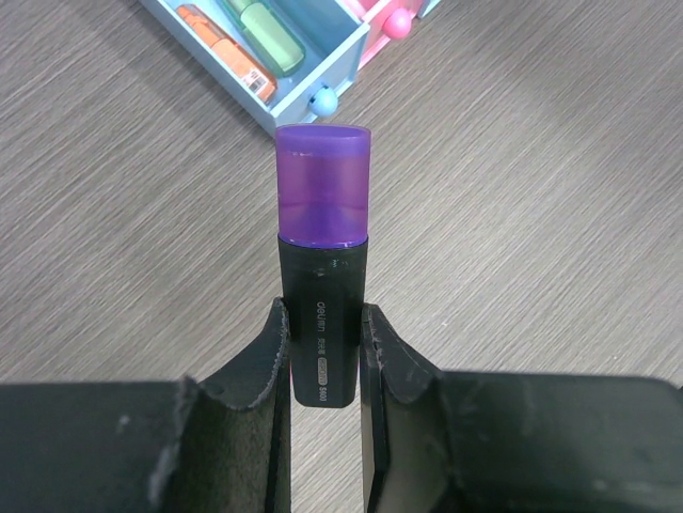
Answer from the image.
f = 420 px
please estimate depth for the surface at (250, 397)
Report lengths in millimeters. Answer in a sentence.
Judging by eye, the surface at (250, 397) is 70 millimeters from the camera.

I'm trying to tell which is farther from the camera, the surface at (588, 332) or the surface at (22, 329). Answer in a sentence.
Looking at the surface at (588, 332) and the surface at (22, 329), the one further back is the surface at (588, 332).

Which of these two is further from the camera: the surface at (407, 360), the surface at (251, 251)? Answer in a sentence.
Depth comparison of the surface at (407, 360) and the surface at (251, 251): the farther is the surface at (251, 251).

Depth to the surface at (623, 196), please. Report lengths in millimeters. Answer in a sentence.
Looking through the camera, the surface at (623, 196) is about 333 millimeters away.

